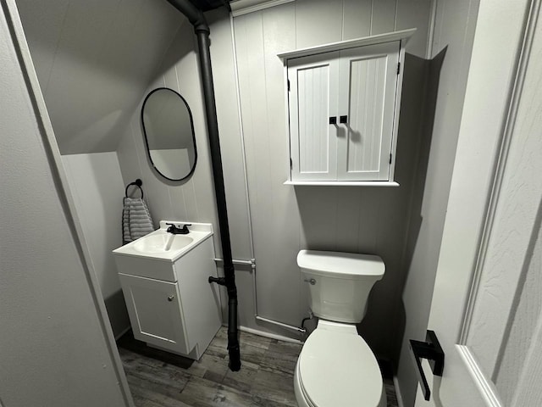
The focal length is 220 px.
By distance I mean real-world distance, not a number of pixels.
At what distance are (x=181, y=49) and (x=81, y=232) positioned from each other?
1.36 meters

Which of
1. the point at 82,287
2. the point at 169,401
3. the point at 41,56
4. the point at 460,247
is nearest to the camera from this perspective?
the point at 460,247

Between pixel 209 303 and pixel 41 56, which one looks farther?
pixel 209 303

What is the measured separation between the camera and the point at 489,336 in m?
0.35

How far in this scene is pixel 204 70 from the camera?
4.25 ft

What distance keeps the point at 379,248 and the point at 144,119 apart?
190 centimetres

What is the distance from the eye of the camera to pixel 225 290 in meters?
1.78

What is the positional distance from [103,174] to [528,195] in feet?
7.29

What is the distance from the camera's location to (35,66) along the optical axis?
1.03m

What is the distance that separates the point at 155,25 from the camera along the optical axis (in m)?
1.28

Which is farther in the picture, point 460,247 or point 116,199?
point 116,199

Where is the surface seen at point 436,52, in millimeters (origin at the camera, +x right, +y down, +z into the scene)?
(749, -680, 983)

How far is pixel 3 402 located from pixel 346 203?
143cm

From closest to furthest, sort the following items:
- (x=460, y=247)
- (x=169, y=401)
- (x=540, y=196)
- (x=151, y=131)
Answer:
1. (x=540, y=196)
2. (x=460, y=247)
3. (x=169, y=401)
4. (x=151, y=131)

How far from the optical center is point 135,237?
183 cm

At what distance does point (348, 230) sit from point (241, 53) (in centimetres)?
127

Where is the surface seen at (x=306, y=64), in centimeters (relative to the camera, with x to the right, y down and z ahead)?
(17, -68, 107)

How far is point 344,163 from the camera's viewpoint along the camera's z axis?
112cm

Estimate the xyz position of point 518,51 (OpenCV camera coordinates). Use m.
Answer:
(0.35, -0.22, 0.31)

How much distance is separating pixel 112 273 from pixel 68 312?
4.75 ft

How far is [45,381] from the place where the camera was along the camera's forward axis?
0.55 metres

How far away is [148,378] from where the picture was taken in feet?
4.88

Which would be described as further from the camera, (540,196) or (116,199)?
(116,199)
